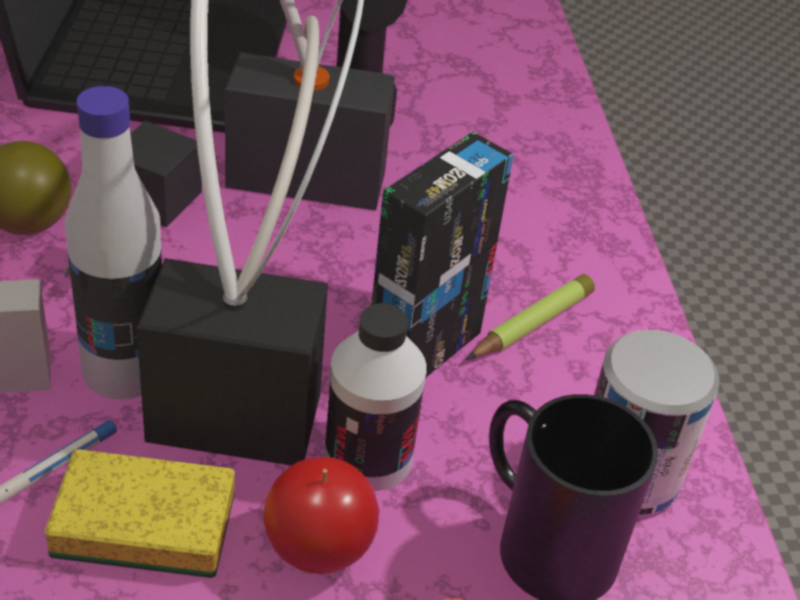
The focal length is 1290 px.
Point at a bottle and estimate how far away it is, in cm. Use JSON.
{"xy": [110, 246], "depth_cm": 81.0}
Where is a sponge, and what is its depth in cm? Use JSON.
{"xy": [141, 513], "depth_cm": 80.2}
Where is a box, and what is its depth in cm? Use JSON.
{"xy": [443, 244], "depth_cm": 85.4}
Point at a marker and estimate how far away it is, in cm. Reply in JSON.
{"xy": [535, 316], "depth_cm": 98.1}
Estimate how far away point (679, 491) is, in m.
0.88
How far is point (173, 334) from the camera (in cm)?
80.1
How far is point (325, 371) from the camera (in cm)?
94.2
